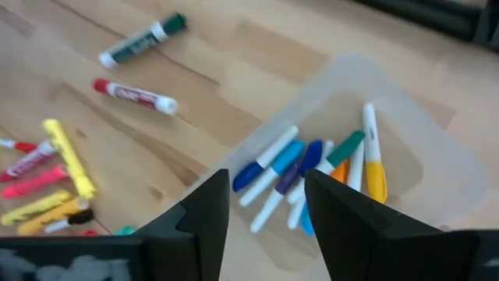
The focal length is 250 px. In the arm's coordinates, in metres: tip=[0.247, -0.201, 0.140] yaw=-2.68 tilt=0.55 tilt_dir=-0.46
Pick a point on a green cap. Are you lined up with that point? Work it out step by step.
Green cap: at (341, 152)
Going straight down, the gripper lands at: (311, 169)
Offset right in the image ≈ 0.028 m
Offset up in the image ≈ 0.015 m
Image right, in the arm's axes = (cos(yaw), sin(yaw)) = (cos(-2.68), sin(-2.68)) = (-0.895, -0.445)
Image up, in the arm's axes = (-sin(yaw), cos(yaw)) = (0.445, -0.895)
Move = offset right × image right + offset up × image up = 0.028 × (-0.895, -0.445) + 0.015 × (0.445, -0.895) = (-0.018, -0.026) m
New position = tip + move = (0.247, -0.201) + (-0.018, -0.026) = (0.229, -0.227) m
Distance to move = √((-0.018)² + (-0.026)²) = 0.032 m
Lined up (within 0.02 m)? 0.032 ≥ 0.02, so no
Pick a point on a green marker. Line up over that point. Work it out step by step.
Green marker: at (165, 28)
Going straight down, the gripper lands at: (311, 169)
Offset right in the image ≈ -0.156 m
Offset up in the image ≈ 0.156 m
Image right, in the arm's axes = (cos(yaw), sin(yaw)) = (cos(-2.68), sin(-2.68)) = (-0.895, -0.445)
Image up, in the arm's axes = (-sin(yaw), cos(yaw)) = (0.445, -0.895)
Move = offset right × image right + offset up × image up = -0.156 × (-0.895, -0.445) + 0.156 × (0.445, -0.895) = (0.209, -0.070) m
New position = tip + move = (0.247, -0.201) + (0.209, -0.070) = (0.456, -0.271) m
Distance to move = √(0.209² + (-0.070)²) = 0.220 m
Already lined up (within 0.02 m)? 0.220 ≥ 0.02, so no
